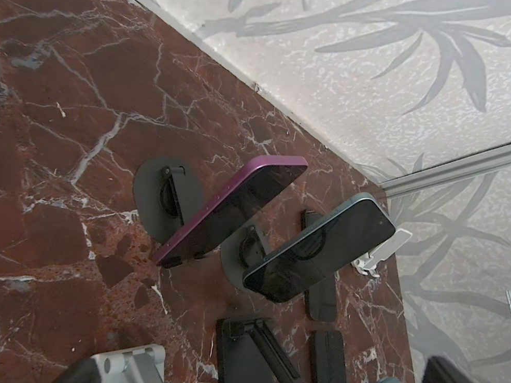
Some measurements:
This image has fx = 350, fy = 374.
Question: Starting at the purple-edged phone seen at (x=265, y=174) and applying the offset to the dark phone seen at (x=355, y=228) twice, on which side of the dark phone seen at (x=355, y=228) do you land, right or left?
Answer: Right

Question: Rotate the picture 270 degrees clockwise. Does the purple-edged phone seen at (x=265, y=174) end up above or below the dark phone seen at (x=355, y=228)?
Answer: Below

